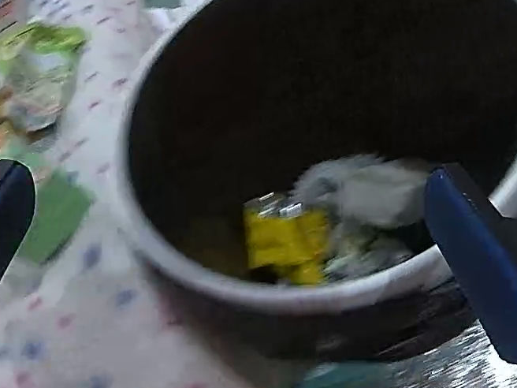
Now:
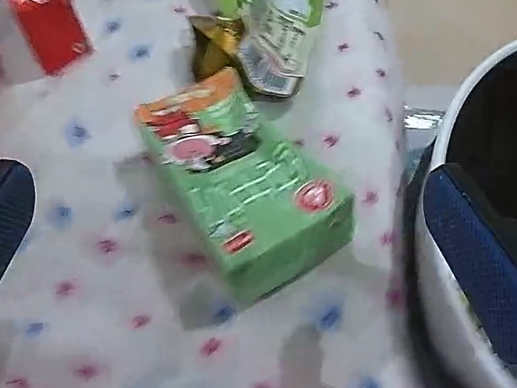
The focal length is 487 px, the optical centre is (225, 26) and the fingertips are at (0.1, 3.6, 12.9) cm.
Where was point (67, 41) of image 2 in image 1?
out of view
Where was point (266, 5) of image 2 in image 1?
[26, 73]
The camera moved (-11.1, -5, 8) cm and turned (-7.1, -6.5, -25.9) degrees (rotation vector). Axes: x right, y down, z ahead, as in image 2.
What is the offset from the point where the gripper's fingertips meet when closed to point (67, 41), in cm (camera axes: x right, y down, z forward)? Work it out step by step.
In image 1: out of view, so can't triangulate
Estimated depth ≈ 25.2 cm
Right of the camera ≈ -8.5 cm
Down from the camera ≈ 0.8 cm
From the fingertips = (right, down, depth) - fingertips = (-8.5, 0.8, 25.2) - (0.1, 3.6, 12.9) = (-8.6, -2.8, 12.3) cm
If I closed now, would that point be between the fingertips? no
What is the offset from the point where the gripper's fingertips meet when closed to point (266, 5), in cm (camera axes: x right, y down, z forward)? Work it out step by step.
In image 1: (26, 73)
Lens distortion: too large to triangulate
Estimated depth ≈ 24.0 cm
Right of the camera = (x - centre x) × depth / focal length = (266 - 225) × 24.0 / 487 = 2.0 cm
Down from the camera = (y - centre y) × depth / focal length = (5 - 26) × 24.0 / 487 = -1.0 cm
From the fingertips = (right, down, depth) - fingertips = (2.0, -1.0, 24.0) - (0.1, 3.6, 12.9) = (1.9, -4.6, 11.1) cm
If I closed now, would that point be between the fingertips? no
